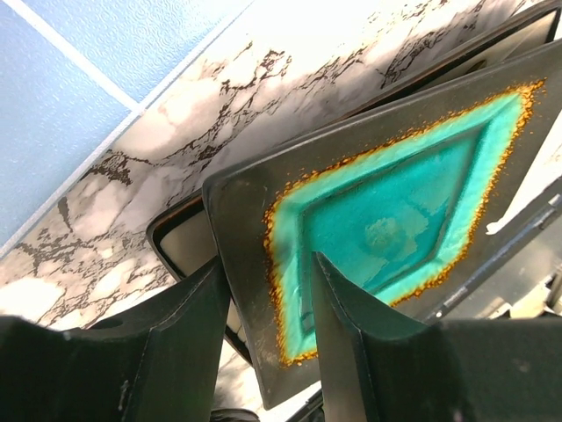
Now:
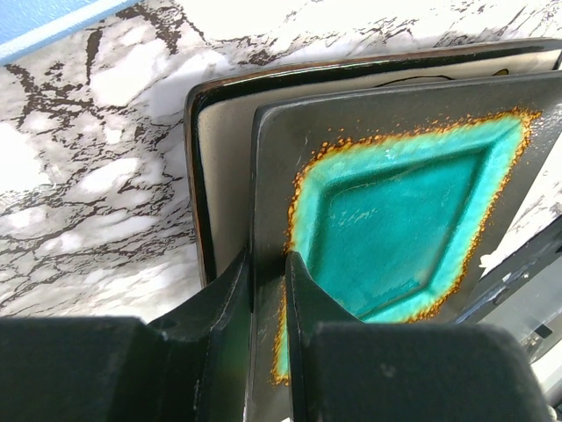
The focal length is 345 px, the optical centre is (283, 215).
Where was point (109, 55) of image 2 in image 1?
[78, 208]
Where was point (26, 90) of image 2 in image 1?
[29, 253]
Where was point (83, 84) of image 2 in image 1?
[68, 233]
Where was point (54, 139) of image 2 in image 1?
[64, 271]
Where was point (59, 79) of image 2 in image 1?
[49, 238]
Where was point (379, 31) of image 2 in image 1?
[324, 77]
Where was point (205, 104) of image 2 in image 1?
[162, 235]
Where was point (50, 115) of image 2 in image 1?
[54, 260]
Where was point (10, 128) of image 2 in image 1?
[30, 278]
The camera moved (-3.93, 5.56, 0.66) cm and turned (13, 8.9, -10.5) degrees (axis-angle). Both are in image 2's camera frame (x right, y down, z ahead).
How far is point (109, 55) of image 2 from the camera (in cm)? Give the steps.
In image 1: (78, 208)
Lens distortion: small
With the camera's turn undone = (78, 208) rotated by (-13, -8.9, 10.5) degrees = (-7, 243)
Disparity in y = 243 - 55 = 188 px
Pixels from centre = 243 - 215 = 28 px
Depth = (focal length * move down - pixels from centre * move ahead) / disparity = (345 * 5.56 - 28 * 0.66) / 188 = (1918.2 - 18.48) / 188 = 1899.72 / 188 = 10.1 cm
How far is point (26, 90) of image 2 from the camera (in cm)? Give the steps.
In image 1: (29, 253)
Lens distortion: small
With the camera's turn undone = (29, 253) rotated by (-13, -8.9, 10.5) degrees = (-89, 284)
Disparity in y = 284 - 90 = 194 px
Pixels from centre = 284 - 215 = 69 px
Depth = (focal length * move down - pixels from centre * move ahead) / disparity = (345 * 5.56 - 69 * 0.66) / 194 = (1918.2 - 45.54) / 194 = 1872.66 / 194 = 9.7 cm
